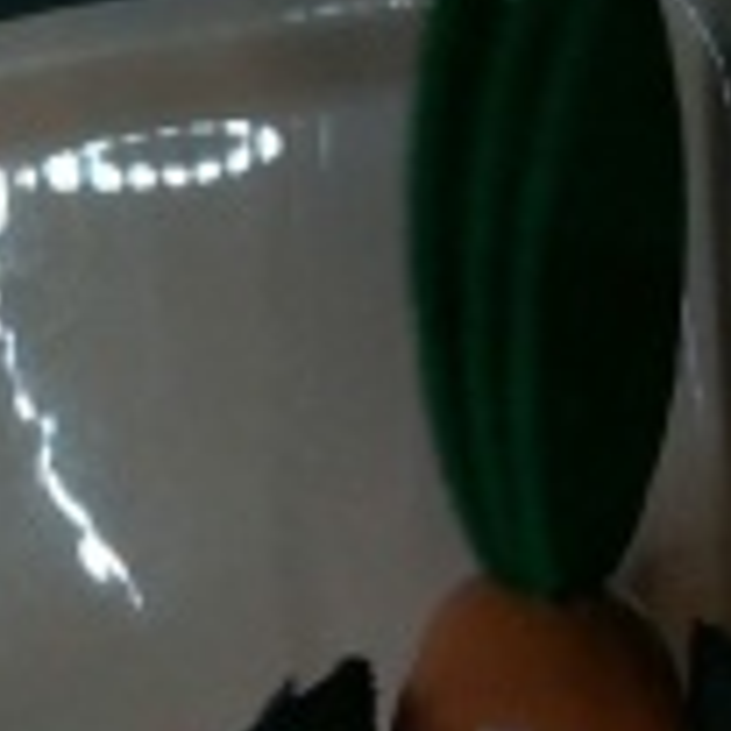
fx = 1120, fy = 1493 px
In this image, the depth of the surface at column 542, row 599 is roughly 124 mm.
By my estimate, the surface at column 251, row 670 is 187 mm from the camera.
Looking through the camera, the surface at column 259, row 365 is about 183 mm away.
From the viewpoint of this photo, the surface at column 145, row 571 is 190 mm away.
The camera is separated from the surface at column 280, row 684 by 185 mm.
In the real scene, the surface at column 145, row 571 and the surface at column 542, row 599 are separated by 87 mm, point to point.
